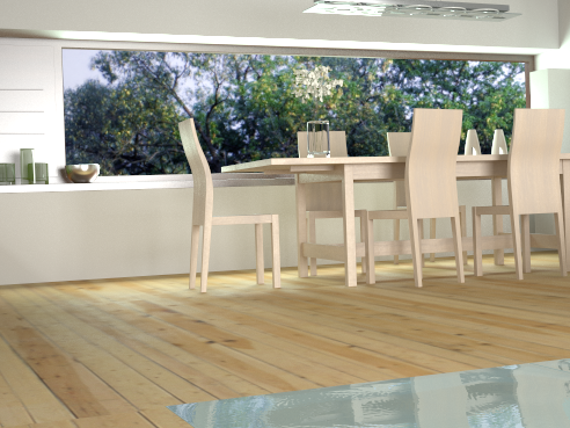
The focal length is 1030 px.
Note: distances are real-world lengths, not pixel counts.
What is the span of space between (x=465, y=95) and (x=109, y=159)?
320cm

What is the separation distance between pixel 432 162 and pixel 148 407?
11.6 feet

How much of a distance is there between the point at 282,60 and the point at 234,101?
54 centimetres

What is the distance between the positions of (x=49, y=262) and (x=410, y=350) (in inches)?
179

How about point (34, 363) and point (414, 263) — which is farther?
point (414, 263)

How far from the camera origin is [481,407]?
8.06 feet

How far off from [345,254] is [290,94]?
9.18 feet

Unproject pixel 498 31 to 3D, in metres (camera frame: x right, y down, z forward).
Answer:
(1.85, -1.57, 8.73)

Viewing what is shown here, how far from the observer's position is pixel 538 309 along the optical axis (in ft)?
14.6

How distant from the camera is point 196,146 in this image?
6048 millimetres

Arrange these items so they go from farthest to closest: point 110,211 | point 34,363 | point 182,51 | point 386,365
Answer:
point 182,51 → point 110,211 → point 34,363 → point 386,365

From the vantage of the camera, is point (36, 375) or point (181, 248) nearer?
point (36, 375)

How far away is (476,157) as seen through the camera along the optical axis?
6.15 metres

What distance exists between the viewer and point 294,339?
12.6ft

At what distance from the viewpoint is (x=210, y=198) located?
6074mm

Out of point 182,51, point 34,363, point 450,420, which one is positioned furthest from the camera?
point 182,51

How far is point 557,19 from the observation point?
894 centimetres

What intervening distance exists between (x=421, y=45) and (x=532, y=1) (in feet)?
3.77

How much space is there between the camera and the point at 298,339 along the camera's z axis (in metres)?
3.84

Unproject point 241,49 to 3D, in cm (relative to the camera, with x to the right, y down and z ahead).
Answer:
(-35, -133, 837)

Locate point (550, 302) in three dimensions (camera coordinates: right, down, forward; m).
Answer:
(1.24, 0.41, 4.72)

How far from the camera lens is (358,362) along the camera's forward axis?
3.24 m

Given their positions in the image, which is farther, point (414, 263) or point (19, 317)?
point (414, 263)
